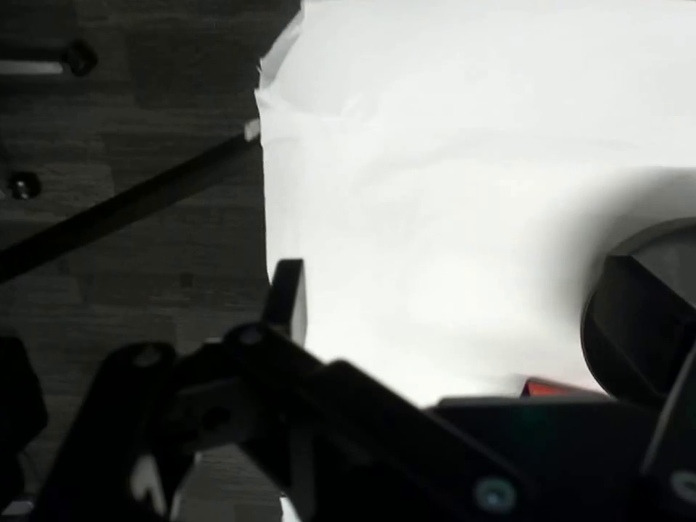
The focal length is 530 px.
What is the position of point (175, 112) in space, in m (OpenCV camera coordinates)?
(-0.443, -0.382, 1.396)

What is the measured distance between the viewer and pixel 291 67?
431 mm

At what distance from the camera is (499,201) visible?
443 mm

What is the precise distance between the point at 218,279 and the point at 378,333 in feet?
3.844

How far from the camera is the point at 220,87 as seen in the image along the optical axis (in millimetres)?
1349

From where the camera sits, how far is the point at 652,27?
1.222 feet

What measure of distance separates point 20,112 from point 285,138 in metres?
1.336

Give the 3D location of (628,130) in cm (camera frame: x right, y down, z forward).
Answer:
(21.7, -10.1, 40.2)

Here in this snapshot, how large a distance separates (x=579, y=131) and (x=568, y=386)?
0.757ft

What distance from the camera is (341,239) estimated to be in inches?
19.14

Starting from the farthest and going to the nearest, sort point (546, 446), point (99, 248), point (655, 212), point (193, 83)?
point (99, 248), point (193, 83), point (655, 212), point (546, 446)

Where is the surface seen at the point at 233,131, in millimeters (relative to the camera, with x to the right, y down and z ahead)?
(-293, -332, 1383)

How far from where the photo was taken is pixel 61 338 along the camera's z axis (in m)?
1.800

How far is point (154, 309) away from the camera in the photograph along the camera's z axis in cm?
168.5

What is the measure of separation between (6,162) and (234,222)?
65.3 centimetres

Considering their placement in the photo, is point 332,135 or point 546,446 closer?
point 546,446

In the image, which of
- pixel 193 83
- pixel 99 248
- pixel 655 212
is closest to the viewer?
pixel 655 212

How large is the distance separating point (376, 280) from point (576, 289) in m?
0.177

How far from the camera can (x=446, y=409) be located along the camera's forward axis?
0.086 metres

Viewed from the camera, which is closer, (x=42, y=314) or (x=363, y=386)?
(x=363, y=386)

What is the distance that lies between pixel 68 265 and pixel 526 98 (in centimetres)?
163.0

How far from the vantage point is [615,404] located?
95 mm

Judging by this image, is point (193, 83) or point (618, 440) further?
point (193, 83)
